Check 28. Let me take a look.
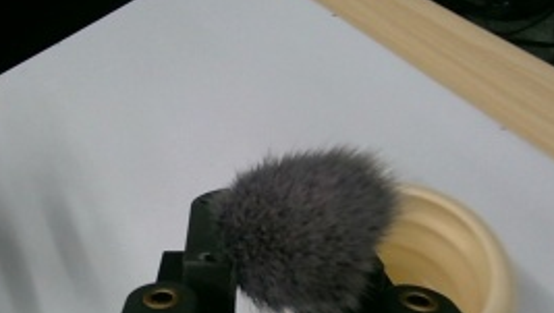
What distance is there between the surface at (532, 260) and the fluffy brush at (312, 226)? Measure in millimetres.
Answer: 287 mm
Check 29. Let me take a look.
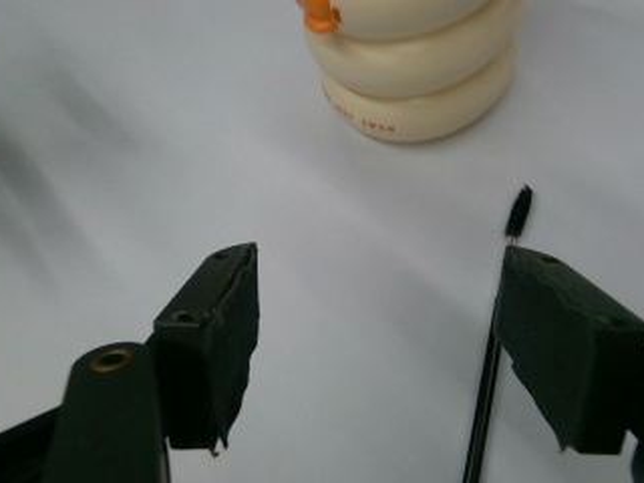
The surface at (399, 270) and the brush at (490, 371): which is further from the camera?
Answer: the surface at (399, 270)
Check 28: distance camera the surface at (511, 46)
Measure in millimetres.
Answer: 462 mm
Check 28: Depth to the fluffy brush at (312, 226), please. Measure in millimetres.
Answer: 77 mm
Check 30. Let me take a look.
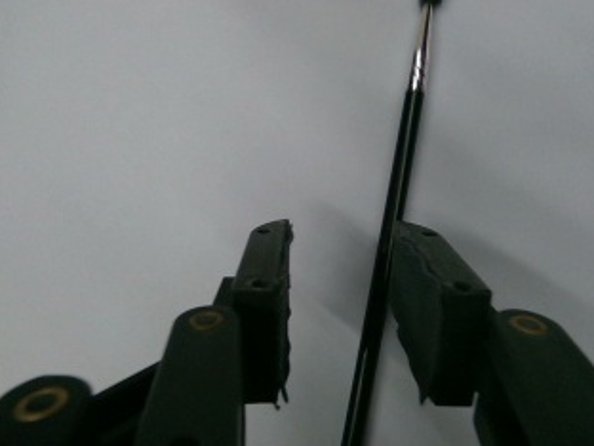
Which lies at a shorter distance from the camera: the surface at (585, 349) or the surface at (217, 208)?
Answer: the surface at (585, 349)
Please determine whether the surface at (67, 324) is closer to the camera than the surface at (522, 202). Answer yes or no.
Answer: no
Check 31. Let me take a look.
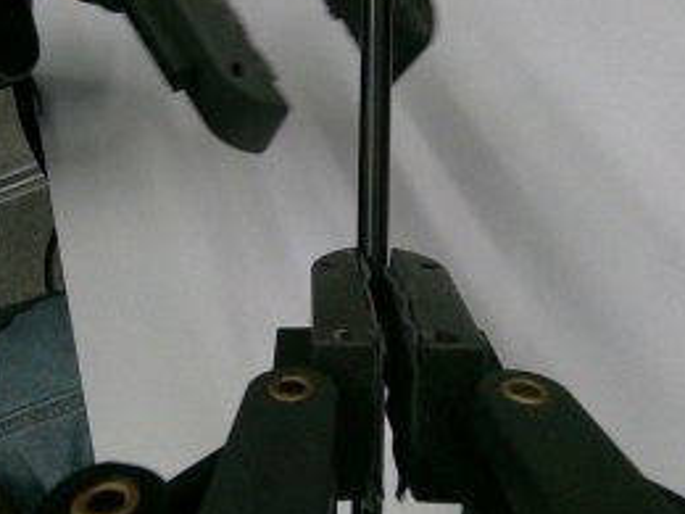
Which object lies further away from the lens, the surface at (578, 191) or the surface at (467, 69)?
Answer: the surface at (467, 69)
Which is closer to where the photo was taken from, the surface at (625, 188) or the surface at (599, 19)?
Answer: the surface at (625, 188)
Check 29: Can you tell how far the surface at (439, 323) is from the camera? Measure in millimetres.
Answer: 188 mm
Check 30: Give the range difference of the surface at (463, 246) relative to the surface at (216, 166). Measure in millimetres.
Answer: -21 mm
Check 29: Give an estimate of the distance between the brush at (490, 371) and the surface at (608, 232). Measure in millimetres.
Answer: 79 mm
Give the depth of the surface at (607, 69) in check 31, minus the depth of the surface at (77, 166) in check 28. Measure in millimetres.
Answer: -142 mm
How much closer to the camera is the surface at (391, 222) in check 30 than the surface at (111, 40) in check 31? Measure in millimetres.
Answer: 200 mm
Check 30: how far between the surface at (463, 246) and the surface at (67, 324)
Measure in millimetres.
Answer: 132 mm
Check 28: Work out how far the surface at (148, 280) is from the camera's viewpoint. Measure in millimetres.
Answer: 329 mm
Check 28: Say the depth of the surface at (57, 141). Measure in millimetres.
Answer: 426 mm
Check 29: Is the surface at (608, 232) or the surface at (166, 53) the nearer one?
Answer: the surface at (608, 232)
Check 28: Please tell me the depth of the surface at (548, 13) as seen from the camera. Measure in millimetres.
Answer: 1523 mm
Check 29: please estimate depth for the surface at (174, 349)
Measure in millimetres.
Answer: 69 mm
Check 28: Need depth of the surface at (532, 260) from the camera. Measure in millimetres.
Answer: 310 mm
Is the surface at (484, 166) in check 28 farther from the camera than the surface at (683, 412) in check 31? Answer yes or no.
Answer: yes
